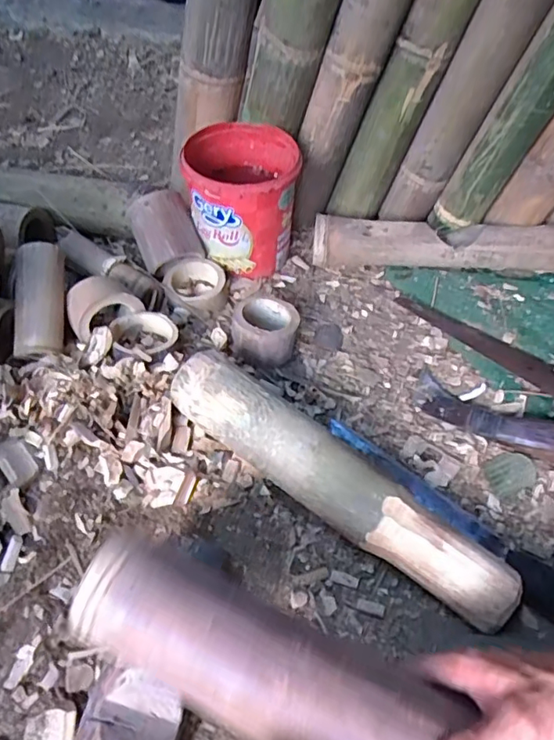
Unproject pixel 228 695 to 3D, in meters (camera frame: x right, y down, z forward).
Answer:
(-0.030, 0.206, 0.360)

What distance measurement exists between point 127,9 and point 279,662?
1.292 m

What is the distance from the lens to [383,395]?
25.96 inches

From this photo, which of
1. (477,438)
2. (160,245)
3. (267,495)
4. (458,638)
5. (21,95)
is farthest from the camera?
(21,95)

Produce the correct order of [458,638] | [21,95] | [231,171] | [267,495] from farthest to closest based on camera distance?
[21,95], [231,171], [267,495], [458,638]

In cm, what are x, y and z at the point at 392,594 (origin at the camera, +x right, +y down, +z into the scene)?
(10.5, 20.4, 51.5)

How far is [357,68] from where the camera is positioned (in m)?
0.650

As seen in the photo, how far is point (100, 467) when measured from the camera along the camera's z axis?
0.568 m

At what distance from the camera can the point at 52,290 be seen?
0.631 m

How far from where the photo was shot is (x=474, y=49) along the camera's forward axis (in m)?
0.649

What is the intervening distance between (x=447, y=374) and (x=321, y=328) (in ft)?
0.544

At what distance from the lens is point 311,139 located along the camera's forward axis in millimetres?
734

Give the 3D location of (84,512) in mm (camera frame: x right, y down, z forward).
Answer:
(-186, 137, 546)

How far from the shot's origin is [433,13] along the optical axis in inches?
24.54

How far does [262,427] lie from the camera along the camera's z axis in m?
0.530

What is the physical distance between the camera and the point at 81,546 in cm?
52.7

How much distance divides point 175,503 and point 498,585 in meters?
0.303

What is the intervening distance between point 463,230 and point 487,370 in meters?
0.234

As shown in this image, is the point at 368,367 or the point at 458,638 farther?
the point at 368,367

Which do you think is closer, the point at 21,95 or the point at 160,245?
the point at 160,245

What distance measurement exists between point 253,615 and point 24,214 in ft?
1.845

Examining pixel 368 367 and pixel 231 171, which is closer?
pixel 368 367

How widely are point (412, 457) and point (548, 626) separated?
19.3 centimetres
